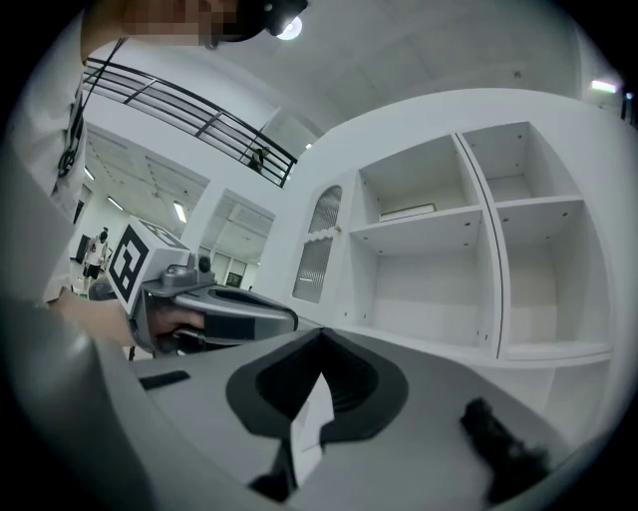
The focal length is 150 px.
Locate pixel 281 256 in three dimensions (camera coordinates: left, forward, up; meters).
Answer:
(0.391, 1.500, -0.024)

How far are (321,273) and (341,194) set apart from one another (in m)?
0.356

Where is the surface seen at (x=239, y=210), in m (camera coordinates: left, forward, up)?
(1.361, 2.320, 0.755)

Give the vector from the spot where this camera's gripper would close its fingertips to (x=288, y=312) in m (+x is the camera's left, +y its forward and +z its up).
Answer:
(0.020, 0.014, 0.004)

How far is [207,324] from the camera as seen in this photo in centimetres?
9.1

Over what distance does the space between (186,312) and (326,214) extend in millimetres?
619

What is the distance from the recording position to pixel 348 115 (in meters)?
3.299

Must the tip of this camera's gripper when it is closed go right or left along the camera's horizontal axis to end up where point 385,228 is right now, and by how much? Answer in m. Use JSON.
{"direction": "right", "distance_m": 0.204}

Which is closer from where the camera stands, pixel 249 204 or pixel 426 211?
pixel 426 211

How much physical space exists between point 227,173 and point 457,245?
245.9cm

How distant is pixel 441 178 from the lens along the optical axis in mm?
495

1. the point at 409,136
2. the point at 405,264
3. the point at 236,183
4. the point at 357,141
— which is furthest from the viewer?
the point at 236,183

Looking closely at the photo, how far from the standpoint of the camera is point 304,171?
2.088m

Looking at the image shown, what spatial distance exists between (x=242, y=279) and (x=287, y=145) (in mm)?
5233

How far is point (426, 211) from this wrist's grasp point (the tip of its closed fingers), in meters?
0.413

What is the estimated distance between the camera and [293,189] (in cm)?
207.1

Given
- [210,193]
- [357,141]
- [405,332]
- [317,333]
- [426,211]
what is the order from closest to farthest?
[317,333]
[426,211]
[405,332]
[357,141]
[210,193]

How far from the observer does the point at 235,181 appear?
183.0cm

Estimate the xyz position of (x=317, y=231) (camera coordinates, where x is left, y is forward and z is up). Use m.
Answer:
(0.012, 0.654, 0.104)

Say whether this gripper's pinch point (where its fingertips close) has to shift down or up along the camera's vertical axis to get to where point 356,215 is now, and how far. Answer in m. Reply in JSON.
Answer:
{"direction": "up", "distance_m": 0.204}

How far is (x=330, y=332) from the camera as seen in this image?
98 mm

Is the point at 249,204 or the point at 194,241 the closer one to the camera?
the point at 194,241

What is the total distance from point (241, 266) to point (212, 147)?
5261 mm

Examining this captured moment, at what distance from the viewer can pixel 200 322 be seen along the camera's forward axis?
0.297 ft

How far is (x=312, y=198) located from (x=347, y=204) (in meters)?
0.306

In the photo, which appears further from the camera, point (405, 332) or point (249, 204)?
point (249, 204)

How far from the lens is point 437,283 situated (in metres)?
0.446
